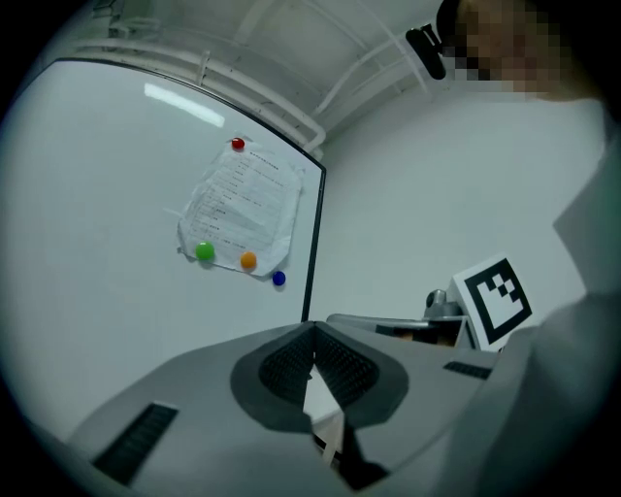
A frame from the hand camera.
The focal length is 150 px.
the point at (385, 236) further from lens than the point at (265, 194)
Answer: yes
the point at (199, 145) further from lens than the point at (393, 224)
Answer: no
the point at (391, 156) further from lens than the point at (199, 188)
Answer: yes
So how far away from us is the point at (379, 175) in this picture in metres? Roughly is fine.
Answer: approximately 1.09 meters
